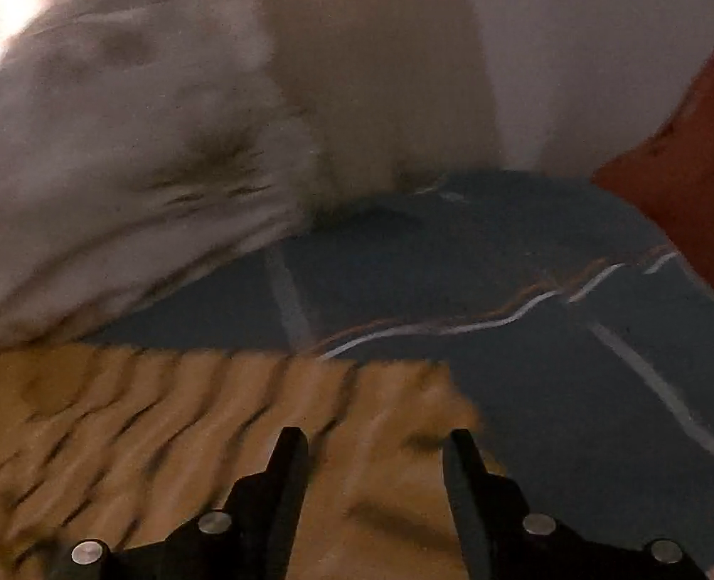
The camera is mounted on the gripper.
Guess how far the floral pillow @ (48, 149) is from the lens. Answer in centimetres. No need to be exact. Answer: 24 centimetres
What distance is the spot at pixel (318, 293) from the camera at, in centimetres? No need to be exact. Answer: 29 centimetres
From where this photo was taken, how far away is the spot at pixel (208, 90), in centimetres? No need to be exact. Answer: 27 centimetres
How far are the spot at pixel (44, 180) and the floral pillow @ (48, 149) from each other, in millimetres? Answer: 23 millimetres
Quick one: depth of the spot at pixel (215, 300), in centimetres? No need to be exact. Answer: 32 centimetres
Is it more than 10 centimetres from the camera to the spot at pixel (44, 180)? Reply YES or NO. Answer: YES
